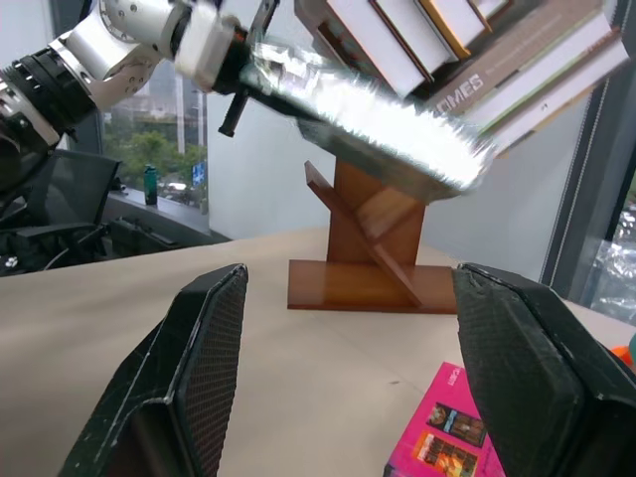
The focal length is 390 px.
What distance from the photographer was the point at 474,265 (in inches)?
3.73

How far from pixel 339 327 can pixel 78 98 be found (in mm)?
351

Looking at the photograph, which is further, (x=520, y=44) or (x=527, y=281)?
(x=520, y=44)

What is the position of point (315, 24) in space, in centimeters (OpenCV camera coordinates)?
(0.2, -23.4, 42.6)

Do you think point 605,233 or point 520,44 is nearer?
point 520,44

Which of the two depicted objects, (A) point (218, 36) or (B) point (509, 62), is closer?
(A) point (218, 36)

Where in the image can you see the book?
[378,123]

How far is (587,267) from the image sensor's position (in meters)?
0.697

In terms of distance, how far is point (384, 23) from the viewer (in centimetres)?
36.3

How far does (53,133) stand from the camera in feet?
1.041

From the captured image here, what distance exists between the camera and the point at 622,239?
0.708m

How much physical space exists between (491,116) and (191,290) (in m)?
0.448

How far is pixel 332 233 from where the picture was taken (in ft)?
2.074

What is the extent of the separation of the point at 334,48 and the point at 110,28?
22.1cm

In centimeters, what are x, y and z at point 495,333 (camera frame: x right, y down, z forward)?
(3.6, 1.9, 7.6)

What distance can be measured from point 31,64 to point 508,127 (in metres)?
0.460

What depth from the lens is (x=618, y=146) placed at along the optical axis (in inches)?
24.90

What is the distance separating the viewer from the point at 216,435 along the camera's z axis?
0.241 ft
